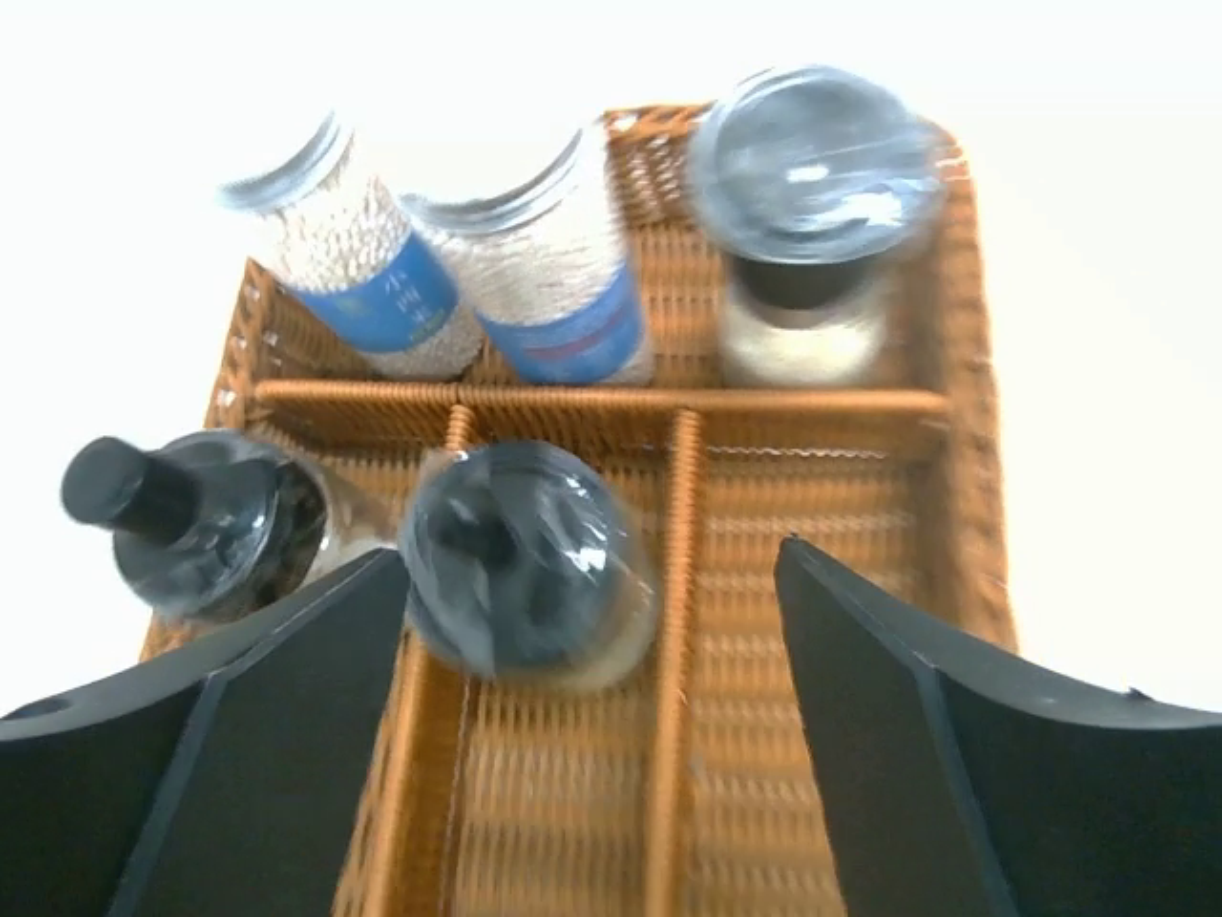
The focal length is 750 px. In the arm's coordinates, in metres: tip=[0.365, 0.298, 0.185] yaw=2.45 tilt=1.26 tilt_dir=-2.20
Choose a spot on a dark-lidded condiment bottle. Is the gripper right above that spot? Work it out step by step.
Dark-lidded condiment bottle: pixel (222, 520)
Going straight down, the gripper lands at: (657, 640)
Offset right in the picture: about -0.112 m
Offset up in the picture: about 0.027 m
Picture right, in the arm's axes = (cos(yaw), sin(yaw)) = (cos(2.45), sin(2.45)) = (-0.770, 0.638)
Picture up, in the arm's axes = (-sin(yaw), cos(yaw)) = (-0.638, -0.770)
Move = offset right * picture right + offset up * picture up = -0.112 * (-0.770, 0.638) + 0.027 * (-0.638, -0.770) = (0.069, -0.092) m
Target = tip + move = (0.365, 0.298) + (0.069, -0.092) = (0.434, 0.206) m
Length of the move = sqrt(0.069^2 + (-0.092)^2) = 0.115 m
Lined up (within 0.02 m)? 0.115 >= 0.02, so no
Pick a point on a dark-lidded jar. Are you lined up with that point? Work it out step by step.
Dark-lidded jar: pixel (812, 170)
Going straight down, the gripper lands at: (657, 640)
Offset right in the picture: about 0.054 m
Offset up in the picture: about 0.102 m
Picture right, in the arm's axes = (cos(yaw), sin(yaw)) = (cos(2.45), sin(2.45)) = (-0.770, 0.638)
Picture up, in the arm's axes = (-sin(yaw), cos(yaw)) = (-0.638, -0.770)
Move = offset right * picture right + offset up * picture up = 0.054 * (-0.770, 0.638) + 0.102 * (-0.638, -0.770) = (-0.107, -0.044) m
Target = tip + move = (0.365, 0.298) + (-0.107, -0.044) = (0.258, 0.254) m
Length of the move = sqrt((-0.107)^2 + (-0.044)^2) = 0.116 m
Lined up (within 0.02 m)? 0.116 >= 0.02, so no
